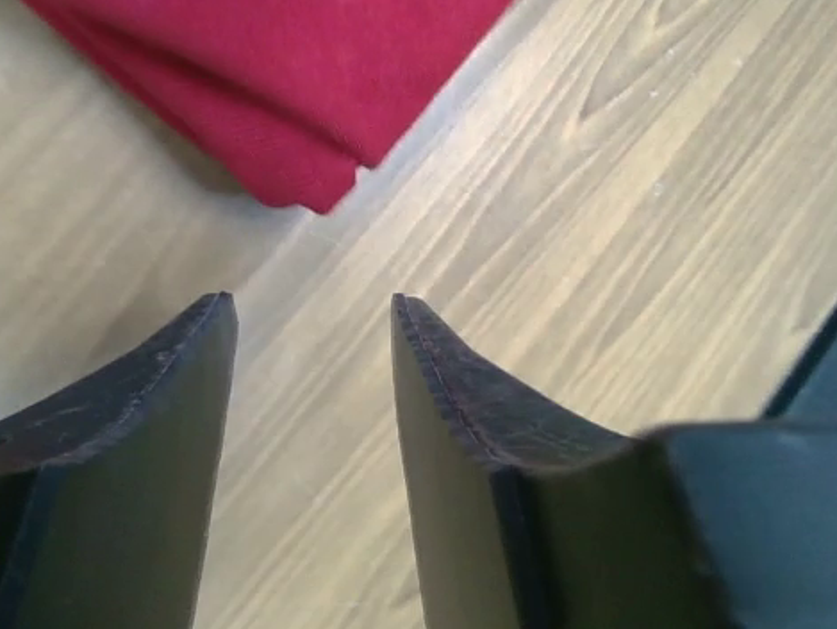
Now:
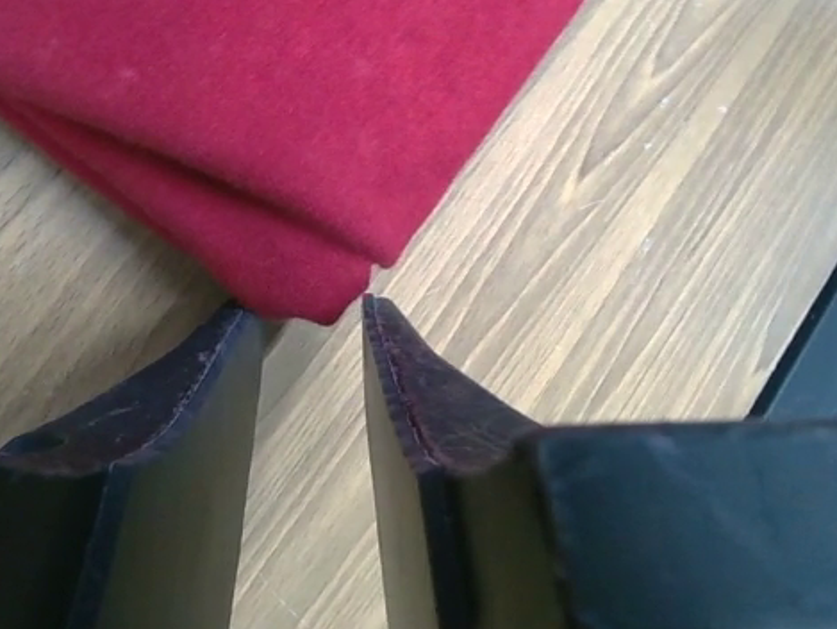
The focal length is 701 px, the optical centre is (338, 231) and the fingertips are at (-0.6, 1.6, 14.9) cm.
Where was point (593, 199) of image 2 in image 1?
[596, 140]
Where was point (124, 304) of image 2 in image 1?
[159, 193]
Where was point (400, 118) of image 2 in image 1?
[376, 38]
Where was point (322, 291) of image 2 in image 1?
[312, 182]
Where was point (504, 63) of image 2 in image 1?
out of view
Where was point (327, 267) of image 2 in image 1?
[316, 161]
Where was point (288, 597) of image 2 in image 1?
[303, 474]
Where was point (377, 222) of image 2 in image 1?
[361, 124]
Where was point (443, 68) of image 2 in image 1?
out of view
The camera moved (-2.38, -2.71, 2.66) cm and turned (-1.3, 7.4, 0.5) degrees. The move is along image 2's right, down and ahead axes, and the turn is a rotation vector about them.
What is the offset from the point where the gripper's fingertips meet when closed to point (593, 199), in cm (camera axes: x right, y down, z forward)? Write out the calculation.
Match in image 1: (596, 140)
Lens distortion: small
With the camera's turn undone = (596, 140) rotated by (1.3, -7.4, -0.5) degrees = (497, 126)
Disparity in x = 497 − 593 = -96 px
Pixels from centre = 497 − 338 = 159 px
Depth = (focal length × move right − pixels from centre × move ahead) ÷ disparity = (701 × (-2.38) − 159 × 2.66) ÷ (-96) = (-1668.38 − 422.94) ÷ (-96) = -2091.32 ÷ (-96) = 21.8 cm
Right of the camera = (x − centre x) × depth ÷ focal length = (593 − 338) × 21.8 ÷ 701 = 7.9 cm
Down from the camera = (y − centre y) × depth ÷ focal length = (199 − 231) × 21.8 ÷ 701 = -1.0 cm
Offset = (right, down, depth) − fingertips = (7.9, -1.0, 21.8) − (-0.6, 1.6, 14.9) = (8.5, -2.6, 6.9) cm
Is that point where the fingertips would close? no
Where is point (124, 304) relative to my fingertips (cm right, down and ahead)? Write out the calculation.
Match in image 1: (159, 193)
Lens distortion: small
With the camera's turn undone = (159, 193) rotated by (1.3, -7.4, -0.5) degrees = (58, 177)
Disparity in y = 177 − 304 = -127 px
Pixels from centre = 177 − 231 = -54 px
Depth = (focal length × move down − pixels from centre × move ahead) ÷ disparity = (701 × (-2.71) − (-54) × 2.66) ÷ (-127) = (-1899.71 − (-143.64)) ÷ (-127) = -1756.07 ÷ (-127) = 13.8 cm
Right of the camera = (x − centre x) × depth ÷ focal length = (124 − 338) × 13.8 ÷ 701 = -4.2 cm
Down from the camera = (y − centre y) × depth ÷ focal length = (304 − 231) × 13.8 ÷ 701 = 1.4 cm
Offset = (right, down, depth) − fingertips = (-4.2, 1.4, 13.8) − (-0.6, 1.6, 14.9) = (-3.6, -0.2, -1.1) cm
Is that point where the fingertips would close? maybe
